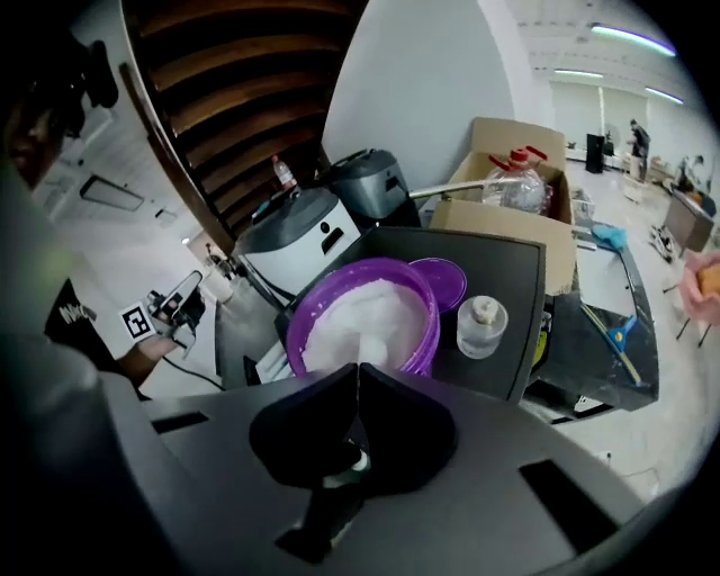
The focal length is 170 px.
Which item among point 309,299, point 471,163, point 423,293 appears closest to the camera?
point 423,293

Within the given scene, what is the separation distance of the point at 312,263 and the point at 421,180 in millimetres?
1172

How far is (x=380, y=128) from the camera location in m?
1.062

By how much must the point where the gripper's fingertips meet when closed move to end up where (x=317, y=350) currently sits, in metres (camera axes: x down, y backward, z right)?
(0.027, -0.084, -0.043)

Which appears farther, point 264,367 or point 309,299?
point 264,367

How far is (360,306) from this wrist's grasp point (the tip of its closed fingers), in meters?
0.122

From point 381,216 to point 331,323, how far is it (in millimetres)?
1039

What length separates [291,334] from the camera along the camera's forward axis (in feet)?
0.613

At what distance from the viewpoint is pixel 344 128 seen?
1.201 m

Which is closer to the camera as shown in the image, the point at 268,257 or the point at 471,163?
the point at 268,257

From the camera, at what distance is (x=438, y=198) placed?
101.2 cm

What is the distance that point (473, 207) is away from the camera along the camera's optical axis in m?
0.524

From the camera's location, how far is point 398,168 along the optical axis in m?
1.081

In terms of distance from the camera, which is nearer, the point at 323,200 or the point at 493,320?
the point at 493,320

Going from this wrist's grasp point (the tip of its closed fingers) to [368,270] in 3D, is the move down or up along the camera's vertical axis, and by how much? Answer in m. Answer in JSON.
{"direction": "up", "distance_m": 0.070}

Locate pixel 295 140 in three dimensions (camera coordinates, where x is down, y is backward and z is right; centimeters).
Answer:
(-129.8, -121.9, -59.0)

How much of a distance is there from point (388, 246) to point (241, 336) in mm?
2516

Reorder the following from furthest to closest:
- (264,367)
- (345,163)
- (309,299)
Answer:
(345,163)
(264,367)
(309,299)

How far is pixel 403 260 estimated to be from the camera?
45.8 centimetres

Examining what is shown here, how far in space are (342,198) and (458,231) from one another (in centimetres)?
91.0

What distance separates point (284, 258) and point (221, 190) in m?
1.168

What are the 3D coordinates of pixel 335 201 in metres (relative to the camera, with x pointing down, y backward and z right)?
(-0.389, -0.765, -0.117)

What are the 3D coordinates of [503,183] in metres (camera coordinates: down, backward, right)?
(-0.368, -0.466, 0.530)

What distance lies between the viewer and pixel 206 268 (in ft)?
11.218

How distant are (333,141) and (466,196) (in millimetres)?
1433

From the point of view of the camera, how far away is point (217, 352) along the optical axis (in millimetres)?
2004

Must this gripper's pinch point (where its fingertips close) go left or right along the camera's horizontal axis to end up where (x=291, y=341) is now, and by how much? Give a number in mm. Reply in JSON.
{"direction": "left", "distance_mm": 71}
